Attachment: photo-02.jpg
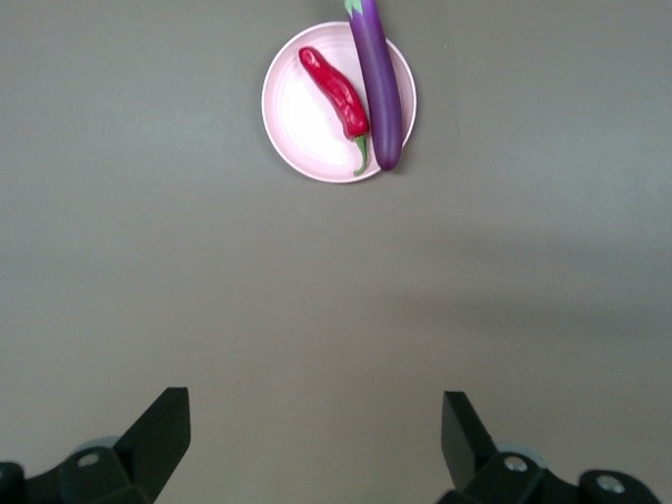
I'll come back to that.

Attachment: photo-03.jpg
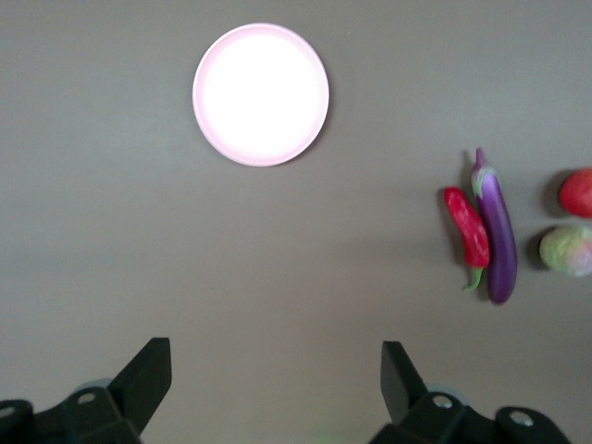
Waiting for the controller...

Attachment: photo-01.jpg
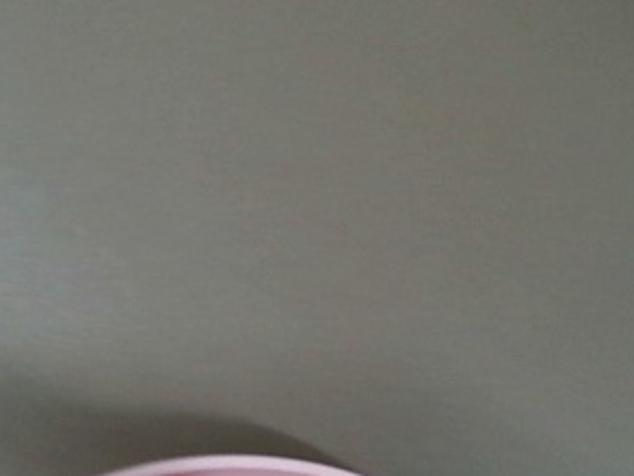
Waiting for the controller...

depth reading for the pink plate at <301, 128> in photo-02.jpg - 573 mm
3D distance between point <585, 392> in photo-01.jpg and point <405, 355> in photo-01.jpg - 54 mm
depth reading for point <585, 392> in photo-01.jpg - 248 mm
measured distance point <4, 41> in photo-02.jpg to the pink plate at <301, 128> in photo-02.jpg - 413 mm
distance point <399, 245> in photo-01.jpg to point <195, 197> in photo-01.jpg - 59 mm
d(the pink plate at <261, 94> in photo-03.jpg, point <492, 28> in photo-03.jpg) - 349 mm
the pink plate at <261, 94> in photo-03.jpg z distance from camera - 532 mm
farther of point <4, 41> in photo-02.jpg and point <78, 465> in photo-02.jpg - Point <4, 41> in photo-02.jpg
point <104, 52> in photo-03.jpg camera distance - 536 mm
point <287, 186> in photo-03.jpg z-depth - 563 mm
